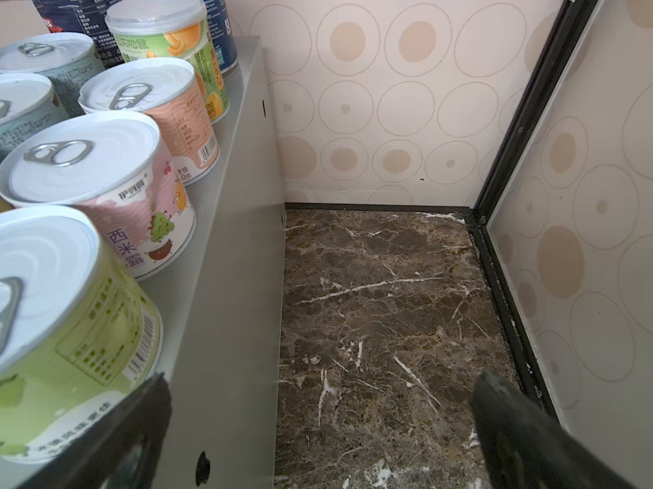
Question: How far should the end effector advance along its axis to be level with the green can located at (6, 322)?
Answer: around 1.3 cm

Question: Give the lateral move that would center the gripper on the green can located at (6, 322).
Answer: 9.9 cm left

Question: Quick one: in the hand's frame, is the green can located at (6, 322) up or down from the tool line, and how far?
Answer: 1.4 cm up

